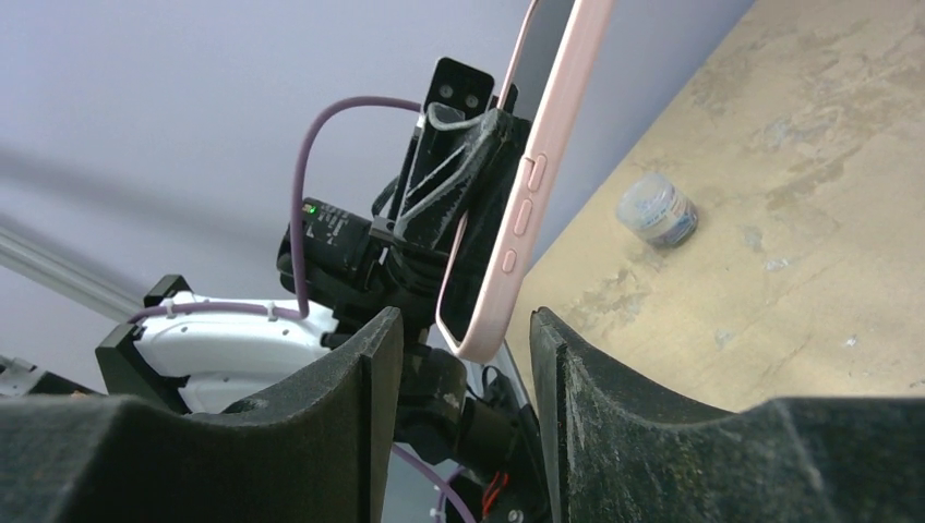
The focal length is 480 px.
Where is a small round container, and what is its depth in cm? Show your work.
Location: (657, 211)
Edges: (631, 187), (684, 240)
Span in the image = sqrt((684 - 631)^2 + (240 - 187)^2) = 75 px
Physical span: about 7.2 cm
Distance from the camera = focal length * physical span / span in the image = 480 * 7.2 / 75 = 46.1 cm
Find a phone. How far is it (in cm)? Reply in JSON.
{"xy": [473, 337], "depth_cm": 14.7}
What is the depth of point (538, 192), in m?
0.144
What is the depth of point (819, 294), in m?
0.314
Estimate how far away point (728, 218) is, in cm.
42.4
